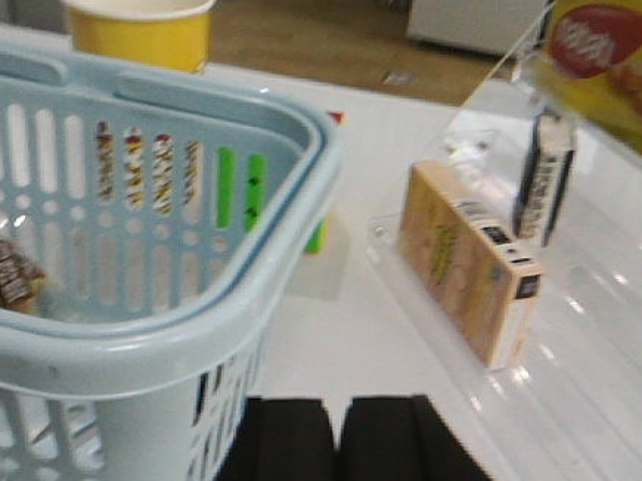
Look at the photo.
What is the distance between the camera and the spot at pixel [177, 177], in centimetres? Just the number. 43.1
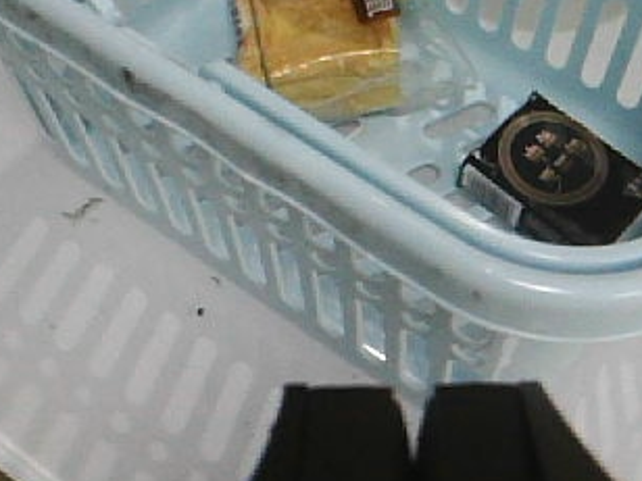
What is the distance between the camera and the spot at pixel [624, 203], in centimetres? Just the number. 42.5
